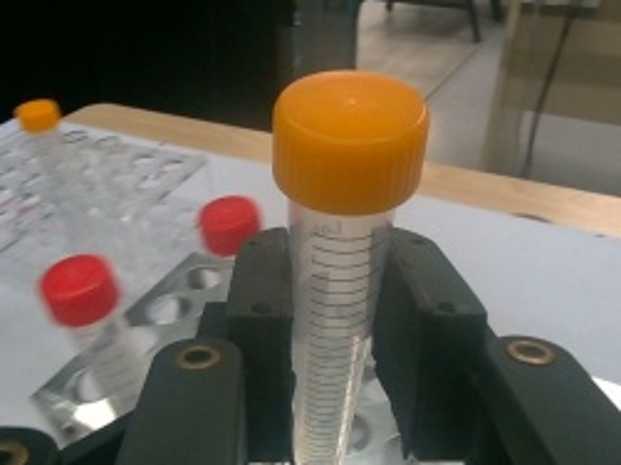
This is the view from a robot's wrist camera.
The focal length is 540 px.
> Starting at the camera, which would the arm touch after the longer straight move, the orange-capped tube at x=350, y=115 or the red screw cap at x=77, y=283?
the red screw cap
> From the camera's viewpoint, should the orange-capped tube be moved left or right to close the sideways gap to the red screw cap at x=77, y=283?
left
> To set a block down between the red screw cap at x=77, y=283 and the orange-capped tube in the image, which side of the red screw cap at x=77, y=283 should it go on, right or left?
right
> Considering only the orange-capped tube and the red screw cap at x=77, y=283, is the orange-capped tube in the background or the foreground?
the foreground
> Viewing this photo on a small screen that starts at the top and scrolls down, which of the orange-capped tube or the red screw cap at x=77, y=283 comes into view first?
the orange-capped tube
